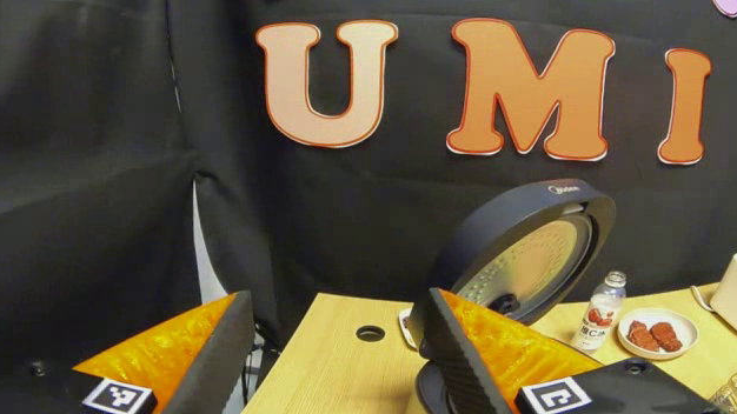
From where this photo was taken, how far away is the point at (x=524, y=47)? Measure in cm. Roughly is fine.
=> 67
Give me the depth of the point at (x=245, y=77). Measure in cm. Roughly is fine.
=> 85
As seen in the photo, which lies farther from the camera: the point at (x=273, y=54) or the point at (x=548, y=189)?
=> point at (x=273, y=54)
